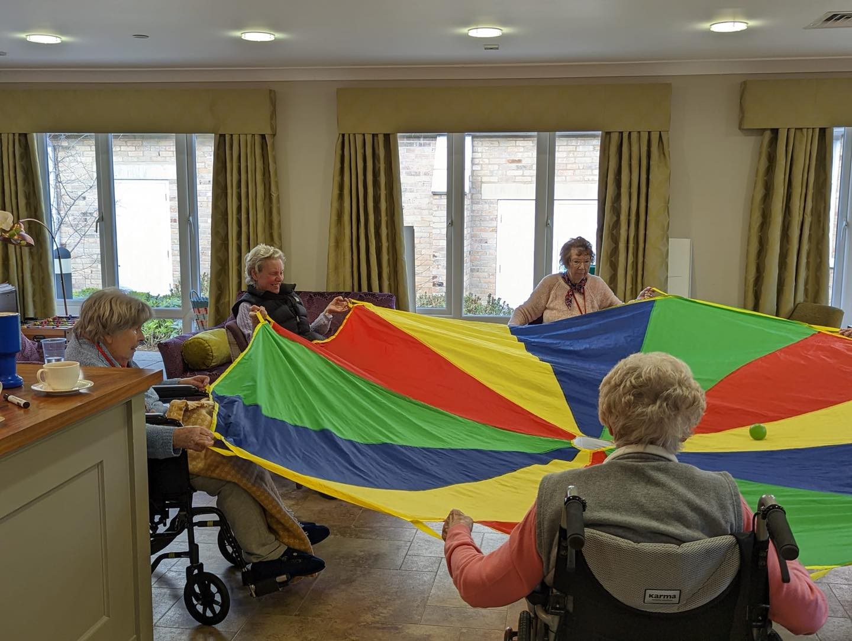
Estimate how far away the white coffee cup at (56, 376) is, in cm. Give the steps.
Opposite edges: (37, 376), (82, 376)
Physical span ≈ 11.1 cm
Span in pixels = 82 − 37 = 45 px
Focal length ≈ 770 px
Depth = focal length × physical span / span in pixels = 770 × 11.1 / 45 = 189.9 cm
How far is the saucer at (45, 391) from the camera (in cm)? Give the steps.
Opposite edges: (31, 388), (94, 384)
Physical span ≈ 15.7 cm
Span in pixels = √((94 − 31)² + (388 − 384)²) = 63 px
Depth = focal length × physical span / span in pixels = 770 × 15.7 / 63 = 191.9 cm
